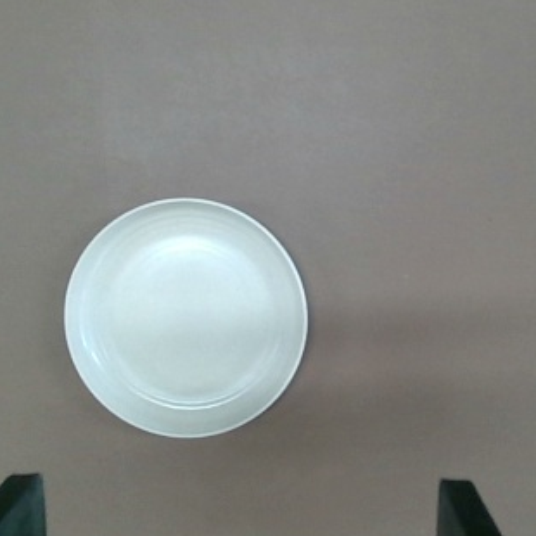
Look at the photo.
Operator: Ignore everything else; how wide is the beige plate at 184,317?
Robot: 0.199 m.
